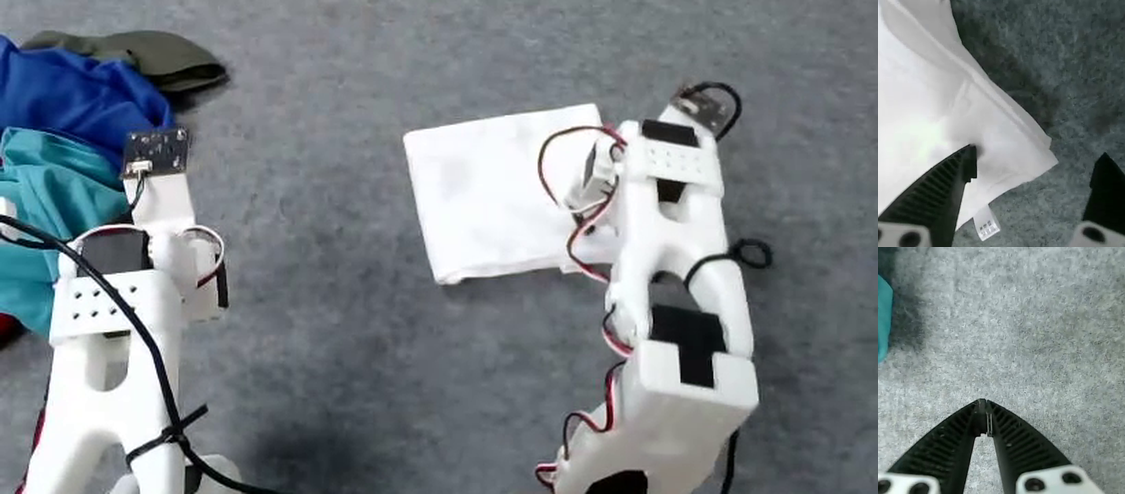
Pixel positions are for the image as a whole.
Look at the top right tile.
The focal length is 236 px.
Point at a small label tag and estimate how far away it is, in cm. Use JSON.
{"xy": [985, 225], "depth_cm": 14.7}
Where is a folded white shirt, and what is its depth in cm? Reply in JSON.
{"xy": [889, 104], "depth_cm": 12.9}
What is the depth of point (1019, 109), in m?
0.122
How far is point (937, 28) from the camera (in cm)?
10.9
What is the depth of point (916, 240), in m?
0.073
